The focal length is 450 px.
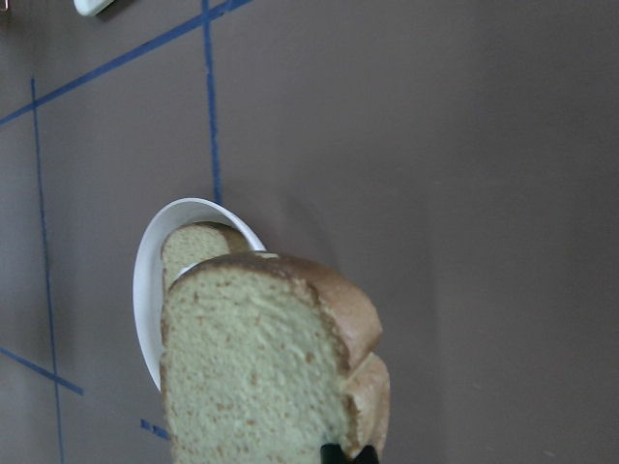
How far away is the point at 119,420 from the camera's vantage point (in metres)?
0.539

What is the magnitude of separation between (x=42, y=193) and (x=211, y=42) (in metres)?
0.407

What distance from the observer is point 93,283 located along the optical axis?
0.557m

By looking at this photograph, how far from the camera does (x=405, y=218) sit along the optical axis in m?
0.282

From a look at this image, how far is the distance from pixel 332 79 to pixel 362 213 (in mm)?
95

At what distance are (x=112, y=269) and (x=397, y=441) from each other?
37.9 cm

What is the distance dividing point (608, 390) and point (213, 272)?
203 mm

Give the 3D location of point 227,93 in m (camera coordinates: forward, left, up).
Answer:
(0.377, 0.069, 0.116)

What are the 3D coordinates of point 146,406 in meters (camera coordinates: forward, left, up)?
(0.496, 0.182, -0.196)

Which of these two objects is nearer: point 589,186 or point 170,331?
point 170,331

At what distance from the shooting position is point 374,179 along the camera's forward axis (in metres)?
0.294

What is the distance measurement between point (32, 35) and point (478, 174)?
2.162ft

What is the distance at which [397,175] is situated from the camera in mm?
284

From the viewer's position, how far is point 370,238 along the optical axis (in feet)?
0.980

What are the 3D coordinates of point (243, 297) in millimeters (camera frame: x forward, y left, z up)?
(147, 22, -22)

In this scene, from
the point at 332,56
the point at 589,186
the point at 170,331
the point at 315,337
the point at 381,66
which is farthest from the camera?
the point at 332,56

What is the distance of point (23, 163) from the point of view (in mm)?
675

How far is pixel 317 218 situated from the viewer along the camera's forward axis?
12.82 inches

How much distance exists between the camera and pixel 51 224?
2.053ft

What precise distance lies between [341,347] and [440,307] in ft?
0.515

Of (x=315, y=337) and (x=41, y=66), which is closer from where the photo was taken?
(x=315, y=337)

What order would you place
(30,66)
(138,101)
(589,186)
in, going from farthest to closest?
(30,66)
(138,101)
(589,186)

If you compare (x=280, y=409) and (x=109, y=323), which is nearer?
(x=280, y=409)
